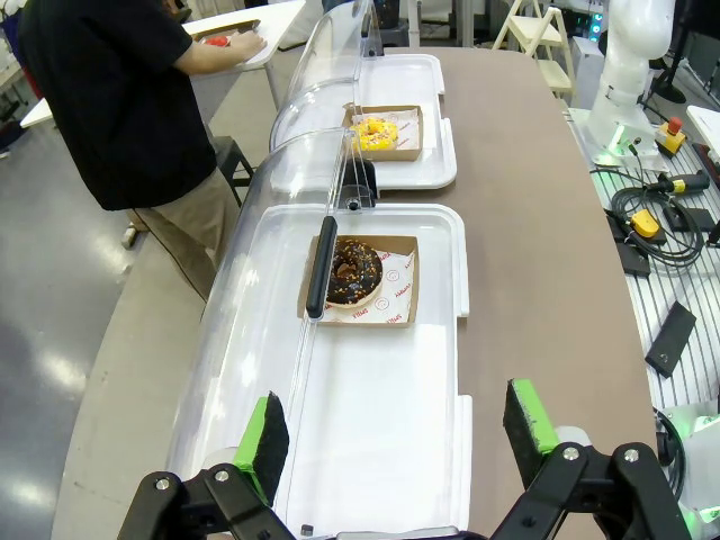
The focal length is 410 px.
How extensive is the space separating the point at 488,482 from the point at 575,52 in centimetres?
227.9

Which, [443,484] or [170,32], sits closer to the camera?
[443,484]

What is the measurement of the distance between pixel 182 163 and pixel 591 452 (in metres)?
0.81

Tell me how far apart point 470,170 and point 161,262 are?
5.285 feet

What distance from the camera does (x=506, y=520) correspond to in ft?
0.23

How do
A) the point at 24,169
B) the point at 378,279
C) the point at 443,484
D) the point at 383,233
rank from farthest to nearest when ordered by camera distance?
the point at 24,169
the point at 383,233
the point at 378,279
the point at 443,484

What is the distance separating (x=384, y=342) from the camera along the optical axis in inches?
18.88

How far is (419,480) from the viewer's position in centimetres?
38.3

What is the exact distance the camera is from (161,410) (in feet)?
4.50

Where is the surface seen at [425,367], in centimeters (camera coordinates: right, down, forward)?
(7.6, 10.5, 45.4)

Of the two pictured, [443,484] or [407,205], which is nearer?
[443,484]

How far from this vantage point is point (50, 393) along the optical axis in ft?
4.70

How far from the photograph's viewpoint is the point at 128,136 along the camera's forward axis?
2.079 ft

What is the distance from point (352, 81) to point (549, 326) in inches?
17.11

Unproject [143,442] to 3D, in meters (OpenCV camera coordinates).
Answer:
(-0.811, 0.627, 1.295)

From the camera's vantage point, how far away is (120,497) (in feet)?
3.81

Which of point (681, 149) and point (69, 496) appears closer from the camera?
point (681, 149)

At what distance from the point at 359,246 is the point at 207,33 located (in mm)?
1230

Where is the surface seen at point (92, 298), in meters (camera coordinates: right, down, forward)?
(-1.317, 0.113, 1.716)

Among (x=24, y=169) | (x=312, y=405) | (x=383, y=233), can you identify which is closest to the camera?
(x=312, y=405)

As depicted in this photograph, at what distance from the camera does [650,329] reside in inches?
23.56

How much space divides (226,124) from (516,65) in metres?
2.10

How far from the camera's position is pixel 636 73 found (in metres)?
0.67
